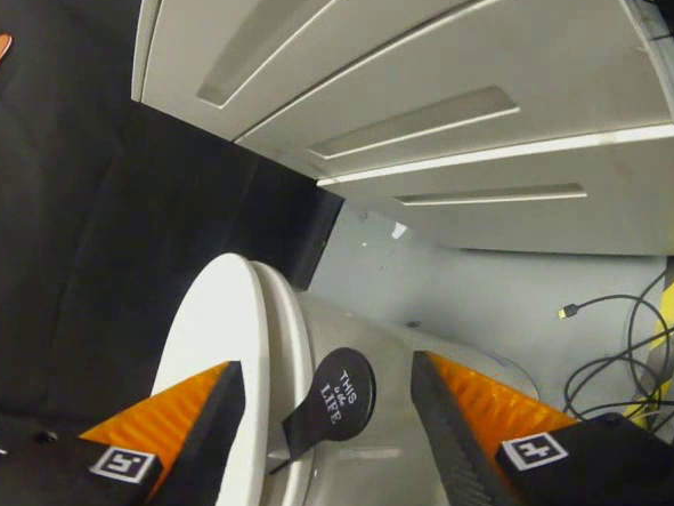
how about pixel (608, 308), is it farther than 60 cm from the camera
No.
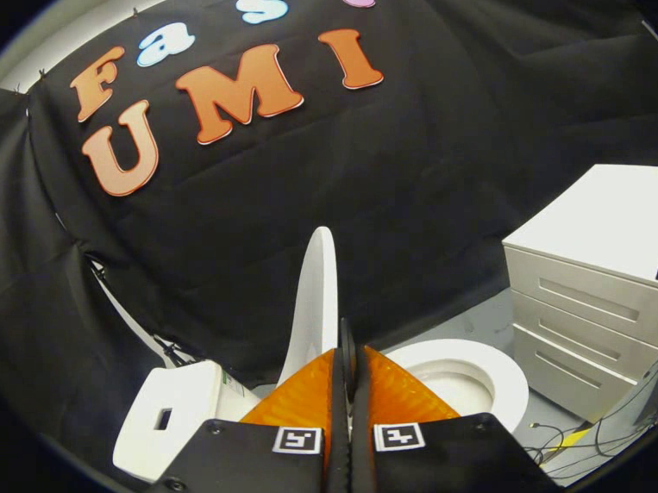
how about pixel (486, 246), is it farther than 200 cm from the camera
No.
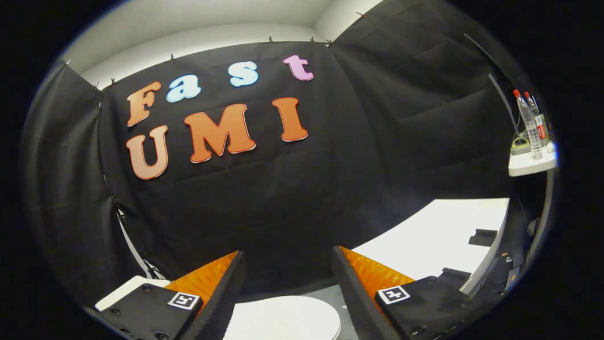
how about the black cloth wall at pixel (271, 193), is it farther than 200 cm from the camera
No.
